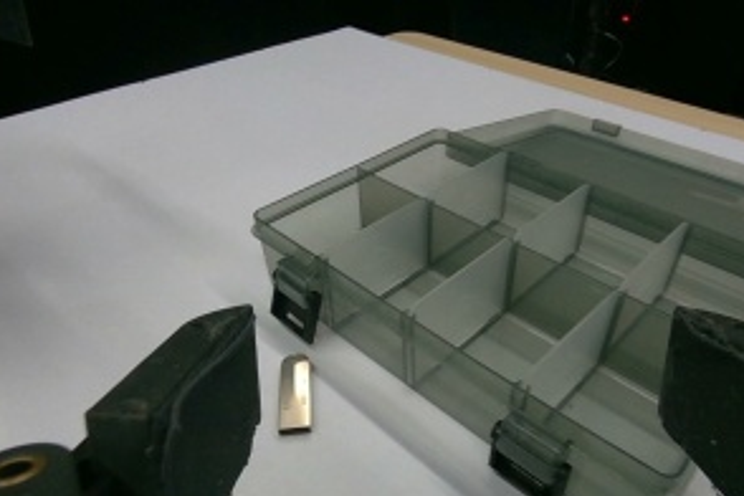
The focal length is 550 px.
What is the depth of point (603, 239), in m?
0.276
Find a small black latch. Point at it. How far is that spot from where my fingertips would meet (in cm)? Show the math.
Where the fingertips would meet: pixel (455, 335), depth ≈ 11.2 cm
Small black latch: pixel (530, 454), depth ≈ 16.9 cm
Forward = object depth - fingertip depth = 16.9 - 11.2 = 5.7 cm
Right of the fingertips ≈ 2.8 cm
Down from the fingertips ≈ 4.0 cm
Straight-line distance = sqrt(forward^2 + right^2 + down^2) = sqrt(5.7^2 + 2.8^2 + 4.0^2) = 7.5 cm
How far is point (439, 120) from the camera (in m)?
0.422
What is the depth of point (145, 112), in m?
0.434
